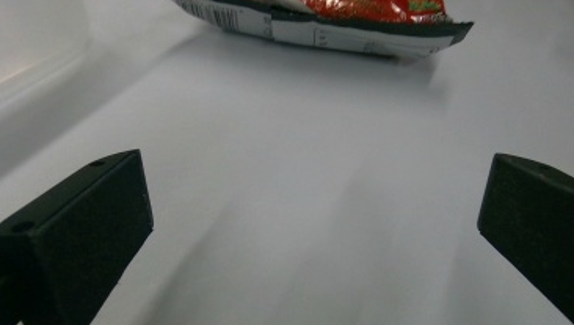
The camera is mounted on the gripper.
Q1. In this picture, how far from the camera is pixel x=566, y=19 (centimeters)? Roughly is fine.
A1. From the lens, pixel x=566, y=19 is about 25 centimeters away.

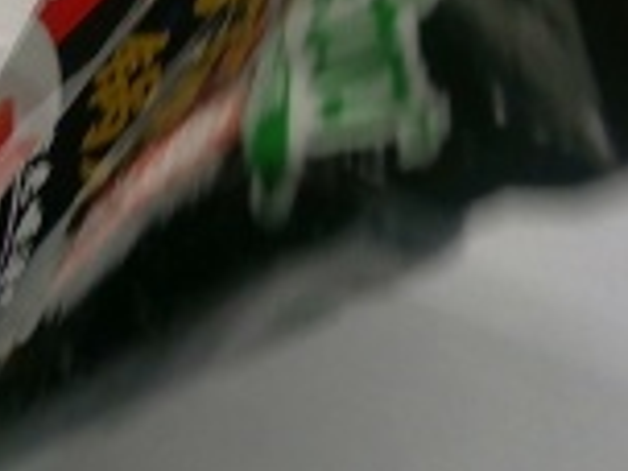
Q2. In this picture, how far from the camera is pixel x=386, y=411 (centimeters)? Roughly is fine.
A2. From the lens, pixel x=386, y=411 is about 21 centimeters away.

